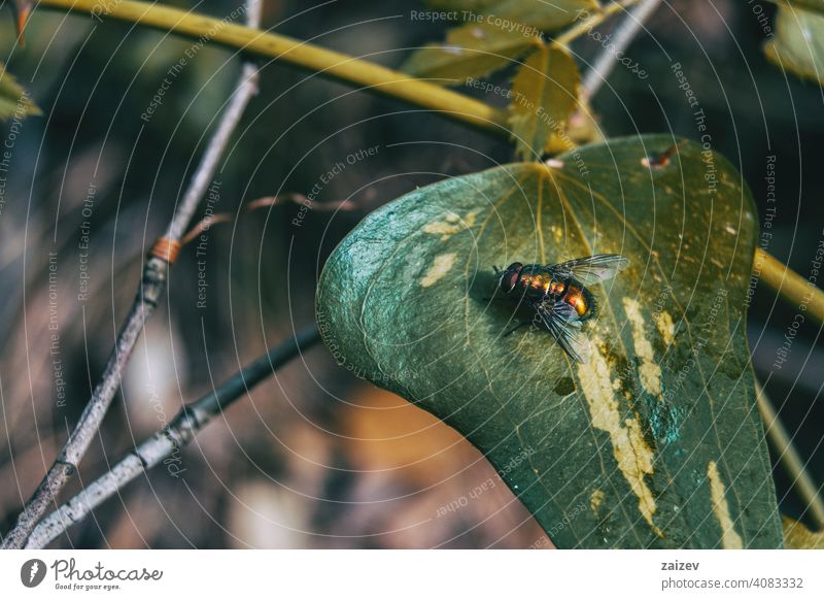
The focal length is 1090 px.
The grey twig seen at 168,438 appears at a camera distance of eleven centimetres.
Between the green leaf in background seen at 643,338 and the spot at 437,477, the one that lies farther from the camera is the spot at 437,477.
The straight-line distance between the grey twig seen at 168,438 and the green leaf in background seen at 643,338 is five centimetres.
